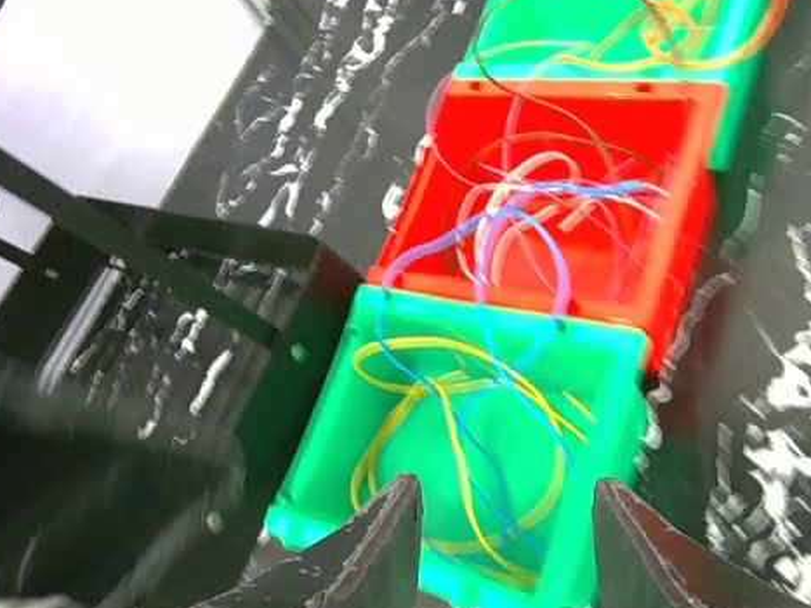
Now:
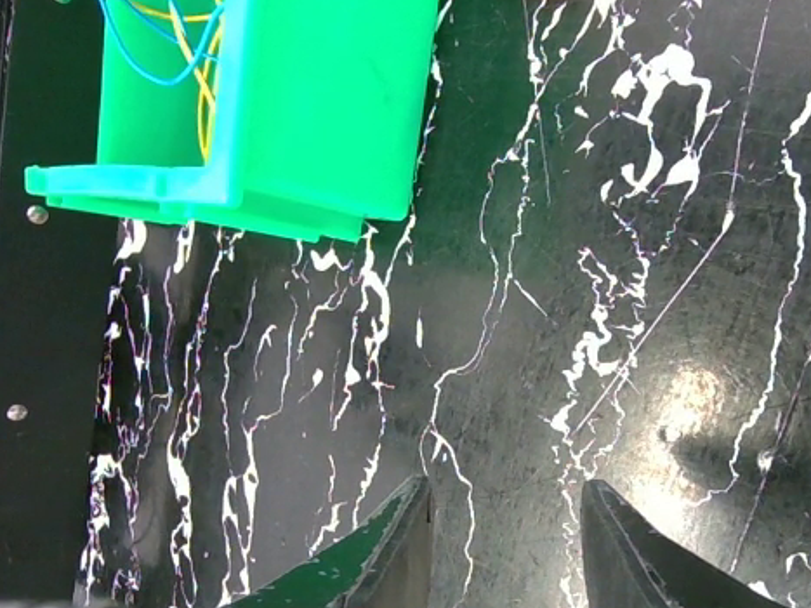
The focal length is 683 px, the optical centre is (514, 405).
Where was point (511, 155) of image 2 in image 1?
hidden
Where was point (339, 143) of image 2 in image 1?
[584, 568]
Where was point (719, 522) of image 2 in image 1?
out of view
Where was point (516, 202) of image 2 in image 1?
out of view
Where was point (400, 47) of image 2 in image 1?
hidden
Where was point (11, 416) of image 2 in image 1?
out of view
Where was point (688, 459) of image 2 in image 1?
out of view
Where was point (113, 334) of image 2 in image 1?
out of view
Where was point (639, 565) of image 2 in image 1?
on the gripper
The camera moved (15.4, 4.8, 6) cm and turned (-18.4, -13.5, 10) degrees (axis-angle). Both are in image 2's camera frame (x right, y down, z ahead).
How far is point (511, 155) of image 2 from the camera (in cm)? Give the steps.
Same point in image 1: hidden, so can't triangulate
Depth: about 22.4 cm
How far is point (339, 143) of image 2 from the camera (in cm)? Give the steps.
Same point in image 1: (584, 568)
Lens distortion: small
Without the rotation = (584, 568) rotated by (18.4, 13.5, -10) degrees = (760, 319)
Parallax in x = 760 - 339 = 421 px
Pixels from centre = 760 - 514 = 246 px
Depth = (focal length * move right - pixels from centre * move ahead) / parallax = (683 * 15.4 - 246 * 6) / 421 = (10518.2 - 1476) / 421 = 9042.2 / 421 = 21.5 cm
